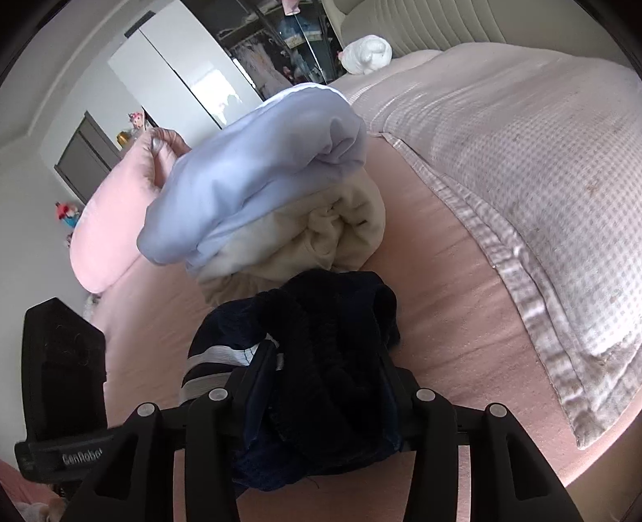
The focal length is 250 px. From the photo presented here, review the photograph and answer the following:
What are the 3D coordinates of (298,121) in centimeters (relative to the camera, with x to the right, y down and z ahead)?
(-1.3, -8.0, 12.9)

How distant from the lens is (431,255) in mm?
168

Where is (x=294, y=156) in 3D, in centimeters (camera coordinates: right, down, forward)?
(-1.5, -5.9, 13.3)

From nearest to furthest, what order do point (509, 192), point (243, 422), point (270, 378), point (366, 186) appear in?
point (243, 422) < point (270, 378) < point (509, 192) < point (366, 186)

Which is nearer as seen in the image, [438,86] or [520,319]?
[520,319]

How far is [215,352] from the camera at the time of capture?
0.397ft

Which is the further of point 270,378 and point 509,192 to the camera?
point 509,192

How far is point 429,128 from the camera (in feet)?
0.80

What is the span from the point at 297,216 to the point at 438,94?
30.9 cm

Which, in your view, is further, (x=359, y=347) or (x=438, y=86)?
(x=438, y=86)

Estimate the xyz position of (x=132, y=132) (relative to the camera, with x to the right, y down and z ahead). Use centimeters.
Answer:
(-171.1, -122.3, 159.5)

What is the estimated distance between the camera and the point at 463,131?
19.3 cm

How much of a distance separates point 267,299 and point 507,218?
6.21 inches

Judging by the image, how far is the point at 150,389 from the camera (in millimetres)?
262

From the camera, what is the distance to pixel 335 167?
15.6 centimetres

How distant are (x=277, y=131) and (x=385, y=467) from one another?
0.628 feet

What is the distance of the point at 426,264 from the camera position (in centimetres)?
16.6

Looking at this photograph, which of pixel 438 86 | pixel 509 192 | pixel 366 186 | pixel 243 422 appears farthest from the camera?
pixel 438 86

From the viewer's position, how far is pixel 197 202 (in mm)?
141

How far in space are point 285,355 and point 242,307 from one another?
41 millimetres

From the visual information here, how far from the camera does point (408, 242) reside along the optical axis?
189 millimetres

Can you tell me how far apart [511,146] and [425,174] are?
98mm

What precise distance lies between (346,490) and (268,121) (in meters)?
0.21
